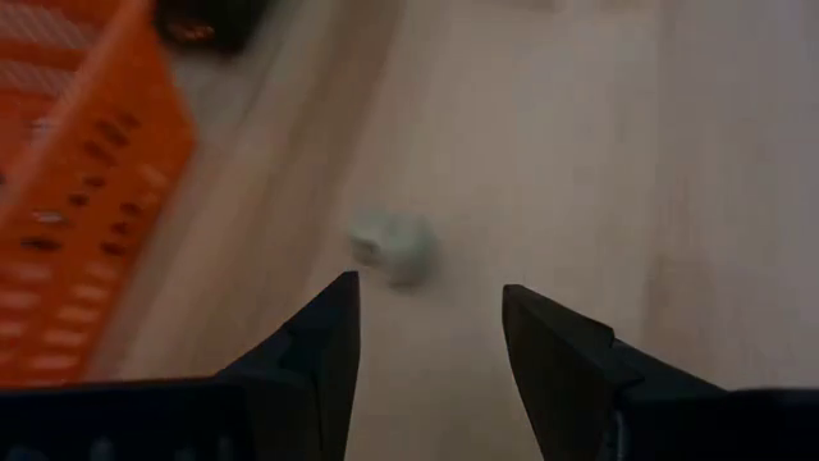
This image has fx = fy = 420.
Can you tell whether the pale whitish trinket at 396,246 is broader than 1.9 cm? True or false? true
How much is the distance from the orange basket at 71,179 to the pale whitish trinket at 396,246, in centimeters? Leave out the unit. 9.2
